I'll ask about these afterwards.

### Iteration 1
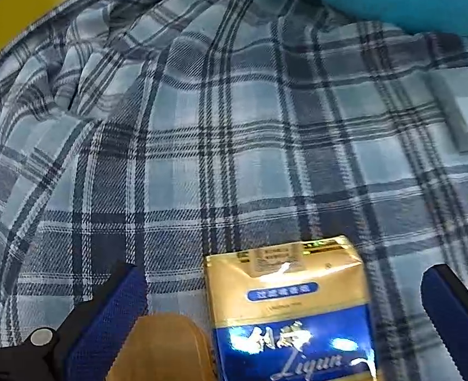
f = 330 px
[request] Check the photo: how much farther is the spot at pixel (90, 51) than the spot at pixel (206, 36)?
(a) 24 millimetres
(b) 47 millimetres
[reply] b

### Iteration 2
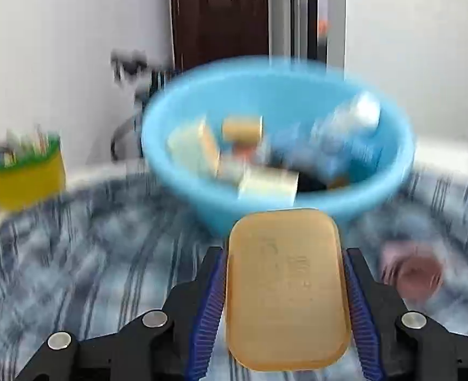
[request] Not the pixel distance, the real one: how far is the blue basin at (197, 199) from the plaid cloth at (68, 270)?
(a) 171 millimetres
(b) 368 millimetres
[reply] a

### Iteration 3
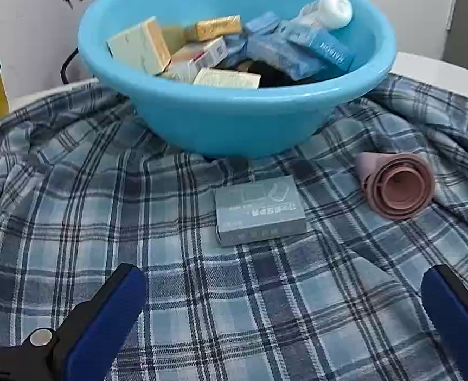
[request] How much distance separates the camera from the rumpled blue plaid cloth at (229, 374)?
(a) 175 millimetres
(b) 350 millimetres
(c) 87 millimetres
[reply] a
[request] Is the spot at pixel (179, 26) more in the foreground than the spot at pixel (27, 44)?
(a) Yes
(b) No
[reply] a
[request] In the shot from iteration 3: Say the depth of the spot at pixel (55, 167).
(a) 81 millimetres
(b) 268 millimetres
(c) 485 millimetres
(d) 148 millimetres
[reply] b
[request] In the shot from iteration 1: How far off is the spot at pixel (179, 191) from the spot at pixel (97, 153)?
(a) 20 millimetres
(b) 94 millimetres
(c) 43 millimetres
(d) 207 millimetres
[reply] c
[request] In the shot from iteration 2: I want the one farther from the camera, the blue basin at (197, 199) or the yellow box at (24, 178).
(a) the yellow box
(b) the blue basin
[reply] a
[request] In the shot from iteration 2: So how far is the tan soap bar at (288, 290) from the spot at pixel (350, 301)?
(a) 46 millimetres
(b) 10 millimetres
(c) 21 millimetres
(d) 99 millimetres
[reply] c
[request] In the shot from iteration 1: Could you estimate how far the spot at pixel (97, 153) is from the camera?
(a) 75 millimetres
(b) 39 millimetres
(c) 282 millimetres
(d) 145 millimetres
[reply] d
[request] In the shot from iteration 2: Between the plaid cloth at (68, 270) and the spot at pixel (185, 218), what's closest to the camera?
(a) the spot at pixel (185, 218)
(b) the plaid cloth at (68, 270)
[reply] b
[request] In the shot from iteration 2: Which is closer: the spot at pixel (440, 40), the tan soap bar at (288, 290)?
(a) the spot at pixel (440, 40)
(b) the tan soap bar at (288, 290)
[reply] b
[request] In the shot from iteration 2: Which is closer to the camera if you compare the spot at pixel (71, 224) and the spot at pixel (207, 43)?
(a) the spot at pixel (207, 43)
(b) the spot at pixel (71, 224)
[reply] b
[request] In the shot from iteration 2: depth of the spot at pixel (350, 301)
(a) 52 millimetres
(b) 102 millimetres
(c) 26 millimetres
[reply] b
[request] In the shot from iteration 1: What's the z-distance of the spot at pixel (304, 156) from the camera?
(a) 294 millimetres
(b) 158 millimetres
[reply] b
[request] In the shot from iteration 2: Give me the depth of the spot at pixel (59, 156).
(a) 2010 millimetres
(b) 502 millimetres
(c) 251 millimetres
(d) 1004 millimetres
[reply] b
